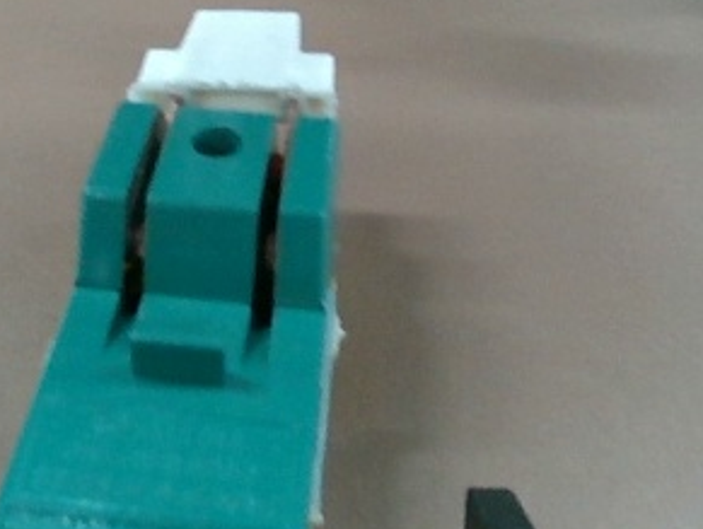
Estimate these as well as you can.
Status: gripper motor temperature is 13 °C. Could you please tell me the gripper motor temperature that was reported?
The reported gripper motor temperature is 13 °C.
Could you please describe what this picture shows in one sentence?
A green plastic object with two dark slots and a white piece at its far end rests on a plain brownish surface, with a small dark shape at the bottom edge.
How far do you reckon the point at x=1, y=298 is from the switch located at x=194, y=419? (in inches) Round it.
3 inches
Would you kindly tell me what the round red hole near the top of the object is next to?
The round hole is actually dark rather than red, and it sits between the two long slots.
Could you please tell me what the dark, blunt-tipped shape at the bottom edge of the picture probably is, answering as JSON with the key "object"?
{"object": "probably the tip of a gripper finger"}
Would the switch located at x=194, y=419 be more than 7 inches from the camera in this shot? True or false?
false
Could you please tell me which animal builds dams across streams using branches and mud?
Beavers build dams across streams using branches and mud.
